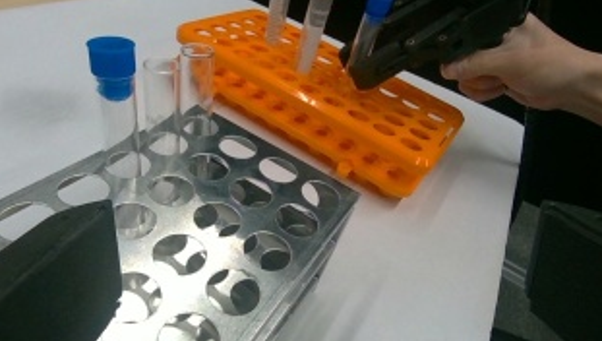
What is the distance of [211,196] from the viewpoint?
172 millimetres

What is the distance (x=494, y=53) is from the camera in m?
0.321

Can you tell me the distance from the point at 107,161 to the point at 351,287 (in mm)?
157

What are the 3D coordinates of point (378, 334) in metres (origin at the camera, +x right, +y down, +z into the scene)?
(0.043, 0.092, 0.233)

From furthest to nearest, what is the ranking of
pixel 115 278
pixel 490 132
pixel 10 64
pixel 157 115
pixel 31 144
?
pixel 490 132, pixel 10 64, pixel 31 144, pixel 157 115, pixel 115 278

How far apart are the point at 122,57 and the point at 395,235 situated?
0.222 m

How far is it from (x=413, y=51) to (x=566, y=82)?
0.128 m

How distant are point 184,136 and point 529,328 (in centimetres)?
126.0

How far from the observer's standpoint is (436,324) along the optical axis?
0.250 metres

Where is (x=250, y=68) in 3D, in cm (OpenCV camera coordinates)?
(-4.1, -8.1, 33.9)

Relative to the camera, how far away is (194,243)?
0.502ft

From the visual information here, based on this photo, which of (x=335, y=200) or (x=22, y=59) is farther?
(x=22, y=59)

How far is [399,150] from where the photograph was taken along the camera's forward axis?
30.1 centimetres

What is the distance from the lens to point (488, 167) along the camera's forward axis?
16.44 inches

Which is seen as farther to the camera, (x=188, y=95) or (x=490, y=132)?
(x=490, y=132)

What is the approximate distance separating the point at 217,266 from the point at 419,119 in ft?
0.825

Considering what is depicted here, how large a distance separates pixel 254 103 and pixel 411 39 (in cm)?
13.1

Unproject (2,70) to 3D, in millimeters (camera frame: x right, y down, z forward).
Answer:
(-236, -79, 325)

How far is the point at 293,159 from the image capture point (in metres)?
0.209

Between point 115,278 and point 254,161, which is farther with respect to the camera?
point 254,161

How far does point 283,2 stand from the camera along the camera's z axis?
361 millimetres

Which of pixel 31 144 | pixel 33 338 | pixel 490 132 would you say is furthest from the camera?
pixel 490 132

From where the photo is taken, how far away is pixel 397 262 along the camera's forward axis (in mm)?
282
